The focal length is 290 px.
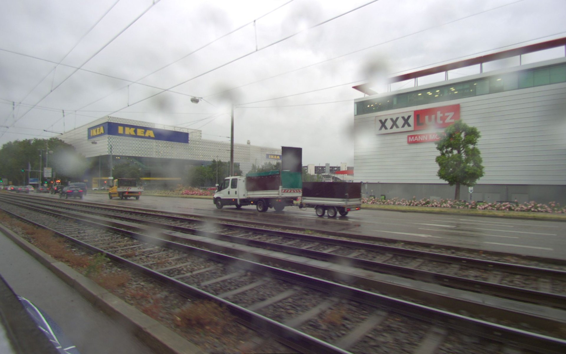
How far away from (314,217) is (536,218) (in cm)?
1109

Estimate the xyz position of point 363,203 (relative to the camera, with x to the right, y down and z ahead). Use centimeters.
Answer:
(417, 134, 1454)

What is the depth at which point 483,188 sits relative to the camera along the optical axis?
57560mm

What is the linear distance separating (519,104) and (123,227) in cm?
6723

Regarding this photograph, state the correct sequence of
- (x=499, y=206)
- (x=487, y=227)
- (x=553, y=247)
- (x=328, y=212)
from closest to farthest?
(x=553, y=247)
(x=487, y=227)
(x=328, y=212)
(x=499, y=206)

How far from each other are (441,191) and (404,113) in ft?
61.4

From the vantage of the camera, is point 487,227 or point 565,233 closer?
point 565,233

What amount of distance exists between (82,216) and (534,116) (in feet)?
223

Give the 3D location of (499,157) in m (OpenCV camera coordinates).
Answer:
(41.80, -3.30, 55.64)

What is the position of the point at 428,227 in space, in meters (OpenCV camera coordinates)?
(5.49, 1.83, 10.79)

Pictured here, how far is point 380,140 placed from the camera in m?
71.7

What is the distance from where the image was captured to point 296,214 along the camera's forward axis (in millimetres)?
16236

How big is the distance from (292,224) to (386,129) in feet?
198

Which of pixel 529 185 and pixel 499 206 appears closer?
pixel 499 206

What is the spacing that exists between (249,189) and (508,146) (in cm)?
5792

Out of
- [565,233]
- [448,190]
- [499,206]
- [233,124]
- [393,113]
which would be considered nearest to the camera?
[565,233]

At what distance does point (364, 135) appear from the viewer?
7458 cm

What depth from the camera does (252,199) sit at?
62.7 feet

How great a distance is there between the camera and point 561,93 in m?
50.0

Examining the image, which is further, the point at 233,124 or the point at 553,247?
the point at 233,124

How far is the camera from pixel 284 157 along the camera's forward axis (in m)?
29.4

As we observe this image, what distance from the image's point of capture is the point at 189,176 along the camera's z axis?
64280 millimetres

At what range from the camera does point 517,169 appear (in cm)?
5387
